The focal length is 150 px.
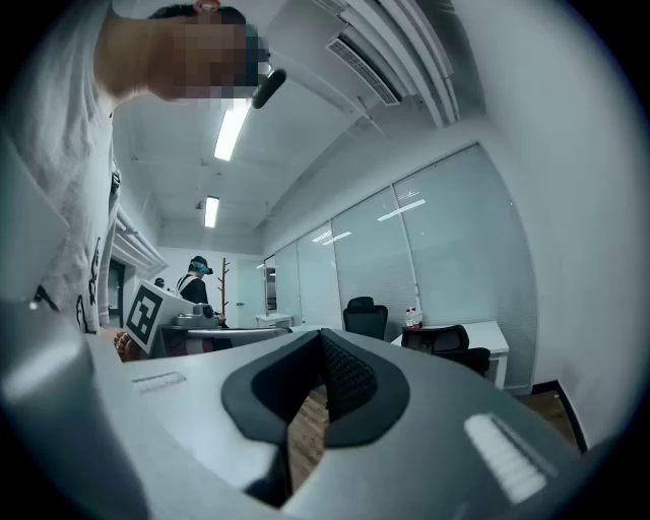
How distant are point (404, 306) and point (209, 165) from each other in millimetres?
3876

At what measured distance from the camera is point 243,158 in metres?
2.283

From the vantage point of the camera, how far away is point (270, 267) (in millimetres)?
4682

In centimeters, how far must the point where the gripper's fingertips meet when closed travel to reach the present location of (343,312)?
191.0

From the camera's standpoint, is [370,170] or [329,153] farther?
[329,153]

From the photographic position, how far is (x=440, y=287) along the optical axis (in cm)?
136.8

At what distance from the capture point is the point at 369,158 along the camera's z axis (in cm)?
210.5

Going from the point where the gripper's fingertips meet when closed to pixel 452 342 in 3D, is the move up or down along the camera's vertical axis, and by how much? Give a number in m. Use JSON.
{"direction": "down", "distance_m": 0.357}

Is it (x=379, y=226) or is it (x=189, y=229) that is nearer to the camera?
(x=379, y=226)

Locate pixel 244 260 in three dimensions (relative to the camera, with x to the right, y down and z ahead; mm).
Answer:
(-2656, 72, 4652)

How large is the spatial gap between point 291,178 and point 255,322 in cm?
429.9

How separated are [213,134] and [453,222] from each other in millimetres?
3400

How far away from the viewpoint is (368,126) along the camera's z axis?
6.818 ft

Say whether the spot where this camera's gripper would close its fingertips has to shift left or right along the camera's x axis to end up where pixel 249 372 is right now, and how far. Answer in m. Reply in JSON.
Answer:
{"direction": "left", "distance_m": 0.029}

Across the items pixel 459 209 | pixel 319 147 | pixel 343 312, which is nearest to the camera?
pixel 459 209

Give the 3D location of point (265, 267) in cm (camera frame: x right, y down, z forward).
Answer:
(-200.9, 31.1, 490.9)

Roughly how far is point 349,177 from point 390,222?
1130 millimetres

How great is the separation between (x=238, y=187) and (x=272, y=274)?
8.811 feet

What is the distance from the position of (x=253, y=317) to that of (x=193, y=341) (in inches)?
204.29

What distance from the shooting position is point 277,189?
327.6cm

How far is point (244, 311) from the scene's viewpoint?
4317 mm

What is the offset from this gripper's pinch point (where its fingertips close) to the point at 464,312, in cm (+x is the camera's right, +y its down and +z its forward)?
(135.6, 47.3, 104.1)

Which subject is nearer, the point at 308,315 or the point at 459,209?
the point at 459,209

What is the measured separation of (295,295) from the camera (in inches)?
134.85

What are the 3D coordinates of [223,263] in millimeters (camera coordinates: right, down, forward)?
(-1412, 73, 1901)

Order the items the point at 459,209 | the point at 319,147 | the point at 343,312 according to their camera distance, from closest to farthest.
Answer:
the point at 459,209 < the point at 343,312 < the point at 319,147

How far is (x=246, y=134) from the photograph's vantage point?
5.997ft
